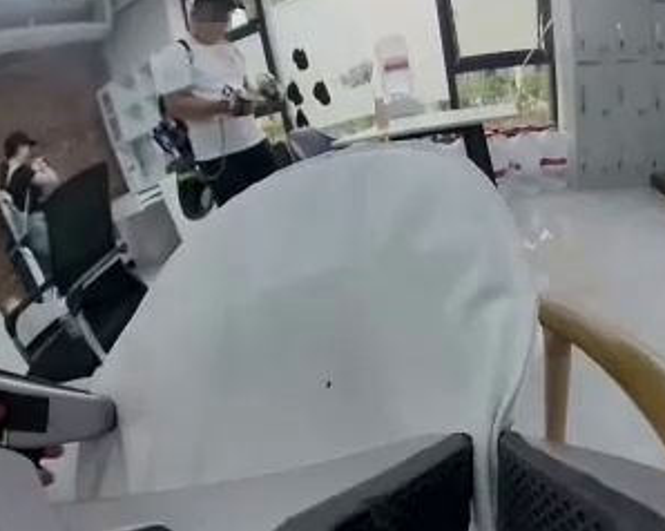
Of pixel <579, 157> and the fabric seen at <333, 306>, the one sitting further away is pixel <579, 157>.
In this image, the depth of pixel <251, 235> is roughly twenty-one centimetres.
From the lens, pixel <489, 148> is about two hundred sixty-one centimetres away.
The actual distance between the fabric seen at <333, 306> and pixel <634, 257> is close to one hundred ninety-five centimetres.
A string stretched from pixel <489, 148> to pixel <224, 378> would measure two hundred ninety-six centimetres.
